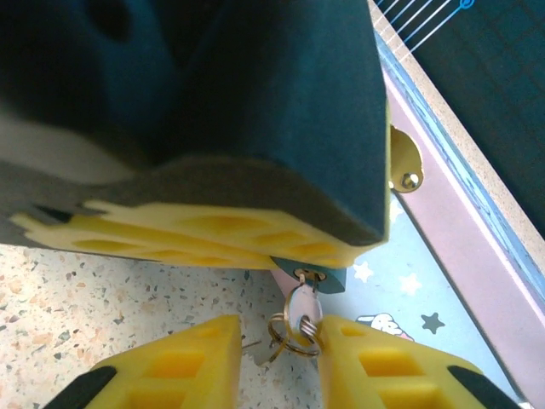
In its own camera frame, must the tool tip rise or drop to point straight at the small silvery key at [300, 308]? up
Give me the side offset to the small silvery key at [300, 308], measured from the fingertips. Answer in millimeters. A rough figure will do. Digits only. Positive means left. -5
